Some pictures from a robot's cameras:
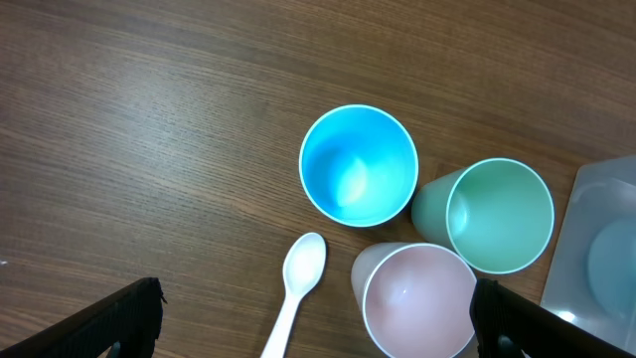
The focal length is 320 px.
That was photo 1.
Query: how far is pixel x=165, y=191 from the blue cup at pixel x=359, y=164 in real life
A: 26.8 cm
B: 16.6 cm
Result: B
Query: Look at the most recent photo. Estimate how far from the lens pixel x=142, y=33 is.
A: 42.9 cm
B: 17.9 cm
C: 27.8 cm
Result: C
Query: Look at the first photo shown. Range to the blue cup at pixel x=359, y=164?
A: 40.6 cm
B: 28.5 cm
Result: B
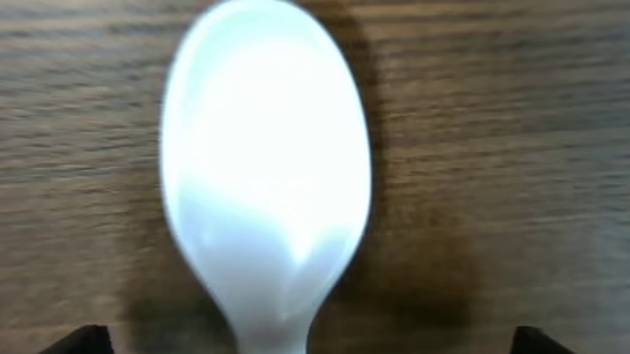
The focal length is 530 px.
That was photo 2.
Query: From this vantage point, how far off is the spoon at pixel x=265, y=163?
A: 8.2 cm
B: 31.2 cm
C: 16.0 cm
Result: A
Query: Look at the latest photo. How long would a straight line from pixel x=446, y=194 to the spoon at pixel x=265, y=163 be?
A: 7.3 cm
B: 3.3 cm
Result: B
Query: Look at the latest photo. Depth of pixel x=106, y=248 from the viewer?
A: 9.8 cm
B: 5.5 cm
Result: A
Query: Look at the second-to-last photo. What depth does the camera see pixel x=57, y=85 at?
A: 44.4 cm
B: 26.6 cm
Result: B
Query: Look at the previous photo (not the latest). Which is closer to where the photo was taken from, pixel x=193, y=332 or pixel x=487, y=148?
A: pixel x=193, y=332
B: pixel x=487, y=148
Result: A
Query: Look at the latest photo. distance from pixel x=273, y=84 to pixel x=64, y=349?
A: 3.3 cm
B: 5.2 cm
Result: B
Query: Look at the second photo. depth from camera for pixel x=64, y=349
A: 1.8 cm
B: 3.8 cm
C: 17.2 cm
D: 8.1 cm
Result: D
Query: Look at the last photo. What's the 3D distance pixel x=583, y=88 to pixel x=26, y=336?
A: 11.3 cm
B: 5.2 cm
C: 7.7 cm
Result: A
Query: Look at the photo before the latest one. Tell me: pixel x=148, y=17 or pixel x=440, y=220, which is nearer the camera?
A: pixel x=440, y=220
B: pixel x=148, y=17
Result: A
